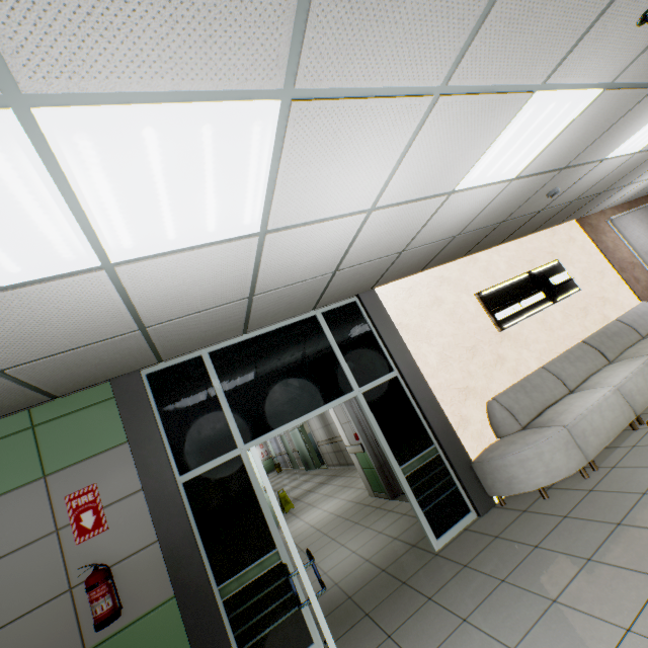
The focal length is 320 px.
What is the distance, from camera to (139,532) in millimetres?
3098

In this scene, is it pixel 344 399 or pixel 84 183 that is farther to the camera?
pixel 344 399

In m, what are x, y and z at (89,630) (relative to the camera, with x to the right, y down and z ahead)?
(-1.99, 2.60, 2.75)

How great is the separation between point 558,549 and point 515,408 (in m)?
1.92

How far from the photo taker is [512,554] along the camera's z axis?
10.2 feet

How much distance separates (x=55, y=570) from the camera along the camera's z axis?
9.30 ft

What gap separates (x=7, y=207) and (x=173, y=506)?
297cm

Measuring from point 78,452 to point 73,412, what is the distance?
0.40 meters

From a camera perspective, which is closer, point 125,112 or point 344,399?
point 125,112

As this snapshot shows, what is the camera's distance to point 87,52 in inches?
41.3

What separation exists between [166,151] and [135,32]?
456 millimetres

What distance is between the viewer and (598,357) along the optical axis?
17.6 feet

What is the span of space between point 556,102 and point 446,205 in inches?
44.2

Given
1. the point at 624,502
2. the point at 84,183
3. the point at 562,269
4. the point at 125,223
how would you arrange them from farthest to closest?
the point at 562,269, the point at 624,502, the point at 125,223, the point at 84,183

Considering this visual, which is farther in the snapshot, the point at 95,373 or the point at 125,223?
the point at 95,373

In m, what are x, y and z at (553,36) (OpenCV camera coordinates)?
(1.37, -1.71, 1.93)

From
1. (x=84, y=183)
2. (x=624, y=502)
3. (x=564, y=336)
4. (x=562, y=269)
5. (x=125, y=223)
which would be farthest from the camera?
(x=562, y=269)

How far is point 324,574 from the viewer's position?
4590 mm

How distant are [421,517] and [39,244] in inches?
173

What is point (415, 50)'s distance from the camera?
1.59 m

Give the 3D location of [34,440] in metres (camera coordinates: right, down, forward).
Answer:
(-2.81, 1.14, 3.15)

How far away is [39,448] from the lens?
314 centimetres

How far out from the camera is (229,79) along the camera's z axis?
132 centimetres
